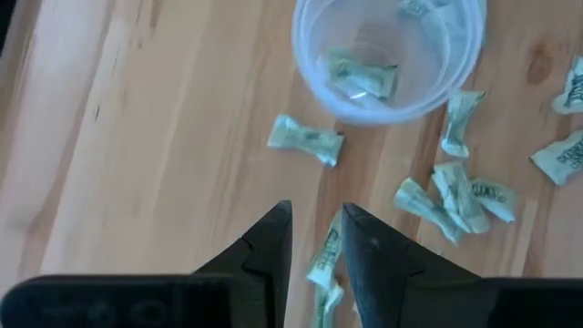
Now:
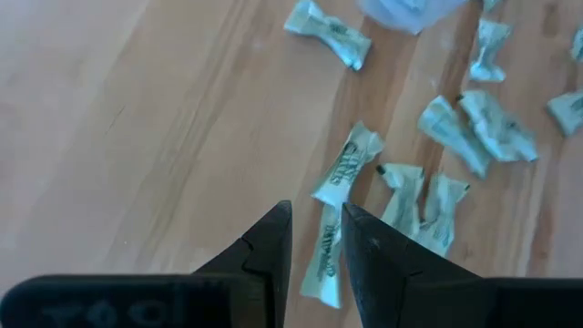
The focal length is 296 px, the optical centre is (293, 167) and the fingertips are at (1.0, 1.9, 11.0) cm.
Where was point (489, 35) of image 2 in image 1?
[457, 108]
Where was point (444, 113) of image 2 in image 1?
[416, 190]
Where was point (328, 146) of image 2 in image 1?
[315, 235]
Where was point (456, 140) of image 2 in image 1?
[428, 215]
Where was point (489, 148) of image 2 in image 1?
[456, 222]
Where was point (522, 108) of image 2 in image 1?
[502, 168]
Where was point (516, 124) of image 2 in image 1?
[490, 189]
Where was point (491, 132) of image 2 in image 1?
[457, 207]
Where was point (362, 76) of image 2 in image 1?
[338, 171]
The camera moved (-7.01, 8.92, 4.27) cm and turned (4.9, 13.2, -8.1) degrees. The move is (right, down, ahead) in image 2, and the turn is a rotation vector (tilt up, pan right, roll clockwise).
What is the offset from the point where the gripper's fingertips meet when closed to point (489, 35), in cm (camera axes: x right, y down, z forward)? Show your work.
Match in image 1: (457, 108)
Lens distortion: small
With the camera's turn undone = (457, 108) rotated by (-4.9, -13.2, 8.1) degrees = (380, 155)
Parallax in y = 155 − 35 = 120 px
Pixels from centre = 155 − 167 = -12 px
Depth = (focal length × move down − pixels from centre × move ahead) ÷ parallax = (296 × 8.92 − (-12) × 4.27) ÷ 120 = (2640.32 − (-51.24)) ÷ 120 = 2691.56 ÷ 120 = 22.4 cm
Right of the camera ≈ 15.1 cm
Down from the camera ≈ -10.1 cm
From the fingertips = (right, down, depth) − fingertips = (15.1, -10.1, 22.4) − (1.0, 1.9, 11.0) = (14.1, -12.0, 11.4) cm
Between the fingers? no
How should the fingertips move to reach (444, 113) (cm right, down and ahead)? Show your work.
Match in image 1: (416, 190)
Lens distortion: small
With the camera's turn undone = (416, 190) rotated by (-4.9, -13.2, 8.1) degrees = (337, 225)
Parallax in y = 225 − 113 = 112 px
Pixels from centre = 225 − 167 = 58 px
Depth = (focal length × move down − pixels from centre × move ahead) ÷ parallax = (296 × 8.92 − 58 × 4.27) ÷ 112 = (2640.32 − 247.66) ÷ 112 = 2392.66 ÷ 112 = 21.4 cm
Right of the camera = (x − centre x) × depth ÷ focal length = (444 − 293) × 21.4 ÷ 296 = 10.9 cm
Down from the camera = (y − centre y) × depth ÷ focal length = (113 − 167) × 21.4 ÷ 296 = -3.9 cm
From the fingertips = (right, down, depth) − fingertips = (10.9, -3.9, 21.4) − (1.0, 1.9, 11.0) = (9.9, -5.8, 10.4) cm
Between the fingers? no
